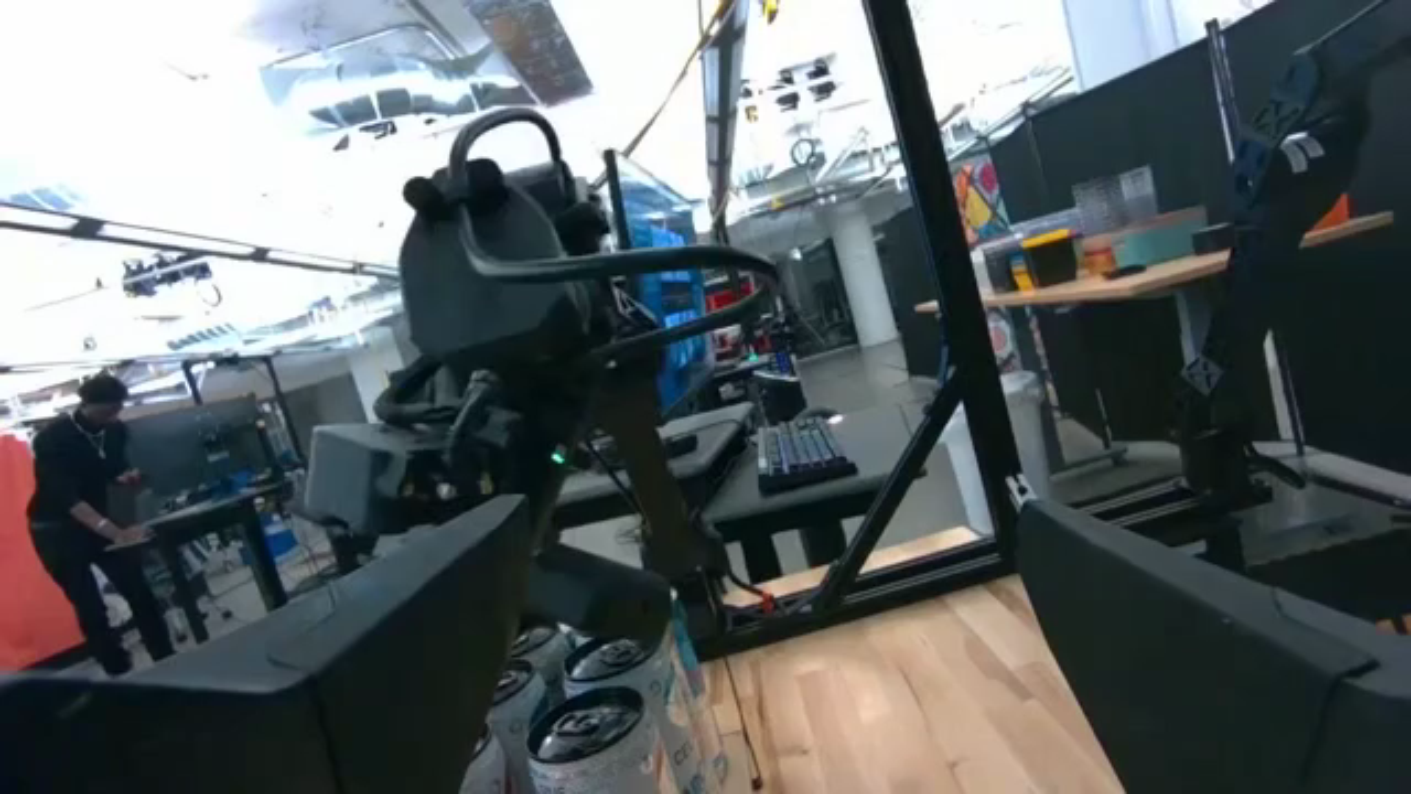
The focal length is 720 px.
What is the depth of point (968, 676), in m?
0.623
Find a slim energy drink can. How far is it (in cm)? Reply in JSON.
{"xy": [596, 742], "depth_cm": 30.5}
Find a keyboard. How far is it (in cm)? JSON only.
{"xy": [801, 453], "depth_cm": 122.1}
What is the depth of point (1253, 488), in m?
0.791
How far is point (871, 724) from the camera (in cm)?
59.4
